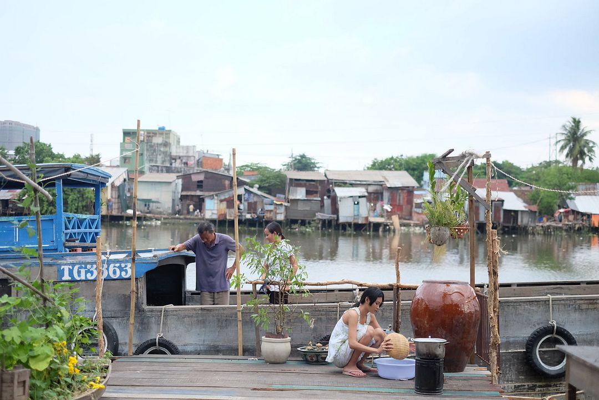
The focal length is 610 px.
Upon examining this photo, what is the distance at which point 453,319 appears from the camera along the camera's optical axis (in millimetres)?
6195

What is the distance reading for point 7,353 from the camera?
3863 mm

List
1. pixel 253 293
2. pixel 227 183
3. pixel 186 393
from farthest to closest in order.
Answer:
pixel 227 183, pixel 253 293, pixel 186 393

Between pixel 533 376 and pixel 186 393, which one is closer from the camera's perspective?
pixel 186 393

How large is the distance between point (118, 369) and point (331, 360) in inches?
82.3

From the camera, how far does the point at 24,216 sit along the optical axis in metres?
8.39

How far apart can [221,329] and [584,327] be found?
17.8 ft

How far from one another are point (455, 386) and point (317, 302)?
13.3 ft

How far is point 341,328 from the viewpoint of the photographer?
6066mm

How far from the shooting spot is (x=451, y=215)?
7.70 meters

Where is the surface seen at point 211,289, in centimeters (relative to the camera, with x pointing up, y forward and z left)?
(-123, 844, 122)

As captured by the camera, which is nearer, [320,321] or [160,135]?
[320,321]

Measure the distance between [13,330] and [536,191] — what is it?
5508cm

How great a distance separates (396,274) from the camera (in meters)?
7.20

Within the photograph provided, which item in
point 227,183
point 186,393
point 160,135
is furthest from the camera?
point 160,135

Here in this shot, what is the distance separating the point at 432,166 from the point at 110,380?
15.5ft

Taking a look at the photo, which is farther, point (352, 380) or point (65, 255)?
point (65, 255)

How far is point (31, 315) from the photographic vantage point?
427 cm

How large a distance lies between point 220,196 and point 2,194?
3928 cm

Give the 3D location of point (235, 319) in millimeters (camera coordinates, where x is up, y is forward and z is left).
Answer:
(-1622, 8281, 869)

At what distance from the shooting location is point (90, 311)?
8.43 m

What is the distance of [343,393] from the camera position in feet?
16.9

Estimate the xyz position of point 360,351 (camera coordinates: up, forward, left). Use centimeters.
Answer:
(-145, 585, -58)
